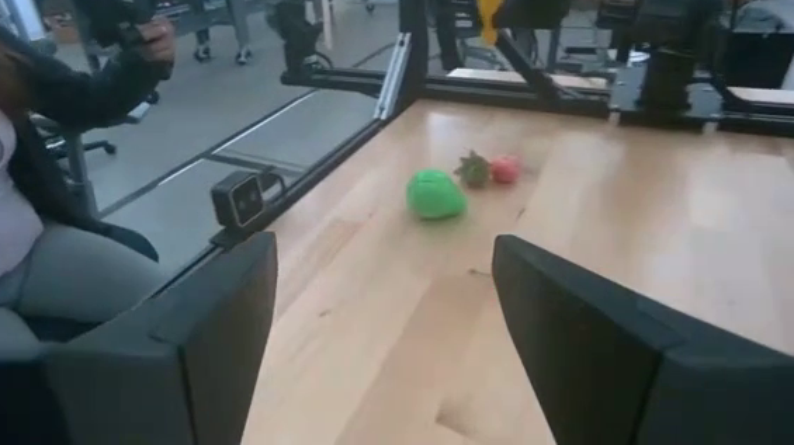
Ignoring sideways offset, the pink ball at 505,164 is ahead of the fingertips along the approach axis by 15.5 inches.
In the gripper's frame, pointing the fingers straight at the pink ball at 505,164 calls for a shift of 6.8 inches right and 3.9 inches down.
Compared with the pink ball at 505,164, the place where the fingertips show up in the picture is lower.
